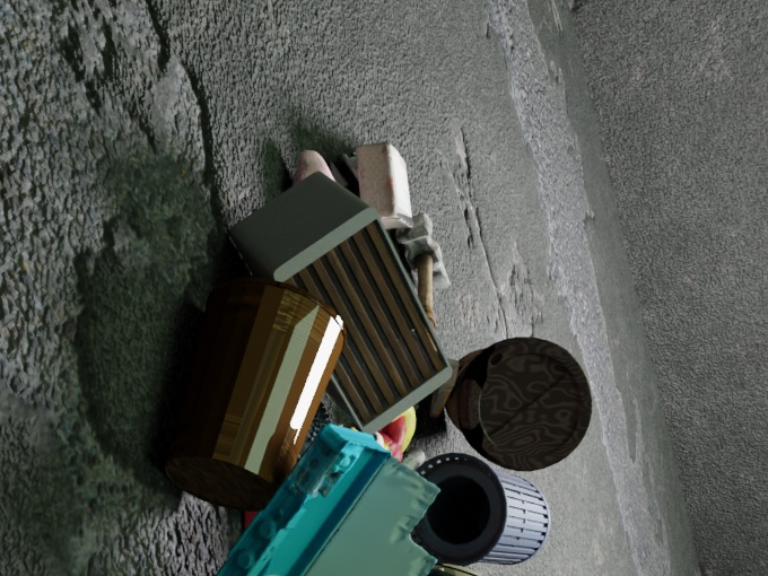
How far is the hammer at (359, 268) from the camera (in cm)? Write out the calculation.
Edges: (364, 146), (377, 412)
True size across the view ≈ 33.2 cm
Size in pixels = √((377 − 364)² + (412 − 146)²) = 266 px
Focal length ≈ 1040 px
Distance from the camera = focal length × true size / size in pixels = 1040 × 33.2 / 266 = 129.8 cm
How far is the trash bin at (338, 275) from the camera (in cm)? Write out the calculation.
Edges: (280, 193), (418, 402)
True size across the view ≈ 25.5 cm
Size in pixels = √((418 − 280)² + (402 − 193)²) = 250 px
Distance from the camera = focal length × true size / size in pixels = 1040 × 25.5 / 250 = 106.1 cm
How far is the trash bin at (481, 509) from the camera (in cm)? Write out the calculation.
Edges: (414, 527), (549, 527)
True size across the view ≈ 18.1 cm
Size in pixels = 549 − 414 = 135 px
Distance from the camera = focal length × true size / size in pixels = 1040 × 18.1 / 135 = 139.4 cm
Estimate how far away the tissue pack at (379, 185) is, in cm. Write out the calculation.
Edges: (370, 144), (398, 229)
True size across the view ≈ 11.3 cm
Size in pixels = √((398 − 370)² + (229 − 144)²) = 89 px
Distance from the camera = focal length × true size / size in pixels = 1040 × 11.3 / 89 = 132.0 cm
